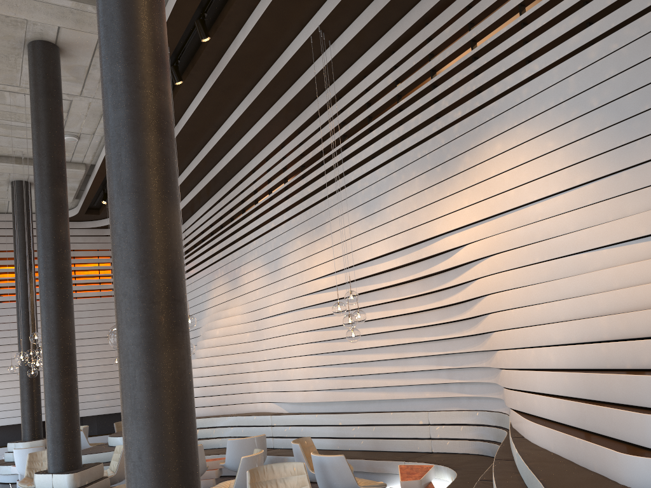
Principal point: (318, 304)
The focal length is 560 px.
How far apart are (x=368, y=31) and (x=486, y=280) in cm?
328

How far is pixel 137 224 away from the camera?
9.45 ft

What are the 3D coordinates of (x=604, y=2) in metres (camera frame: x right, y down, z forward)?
(2.19, -2.31, 4.29)

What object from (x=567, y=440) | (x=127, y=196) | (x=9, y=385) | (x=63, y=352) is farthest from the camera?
(x=9, y=385)

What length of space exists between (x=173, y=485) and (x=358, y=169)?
5.23m

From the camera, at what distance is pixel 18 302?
1131 cm

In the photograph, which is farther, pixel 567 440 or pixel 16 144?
pixel 16 144

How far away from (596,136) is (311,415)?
5576mm

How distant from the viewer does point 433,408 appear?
23.8 ft

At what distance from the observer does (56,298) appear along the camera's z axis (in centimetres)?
668

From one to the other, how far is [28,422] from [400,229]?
8707 millimetres

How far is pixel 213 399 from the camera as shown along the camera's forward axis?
10173 mm

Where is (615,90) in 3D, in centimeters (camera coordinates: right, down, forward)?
(224, -162, 424)

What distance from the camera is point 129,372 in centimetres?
282

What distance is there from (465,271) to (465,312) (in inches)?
19.2

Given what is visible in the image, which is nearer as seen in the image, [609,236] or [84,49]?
[609,236]

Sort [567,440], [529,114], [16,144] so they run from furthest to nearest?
[16,144] → [529,114] → [567,440]

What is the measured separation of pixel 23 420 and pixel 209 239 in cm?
516

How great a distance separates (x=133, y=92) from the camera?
9.70 feet

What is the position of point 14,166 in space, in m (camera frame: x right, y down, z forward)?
(-5.88, -2.67, 10.82)

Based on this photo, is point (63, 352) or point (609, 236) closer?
point (609, 236)

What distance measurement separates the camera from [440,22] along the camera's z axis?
5.90 metres

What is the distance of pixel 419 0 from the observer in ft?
19.7
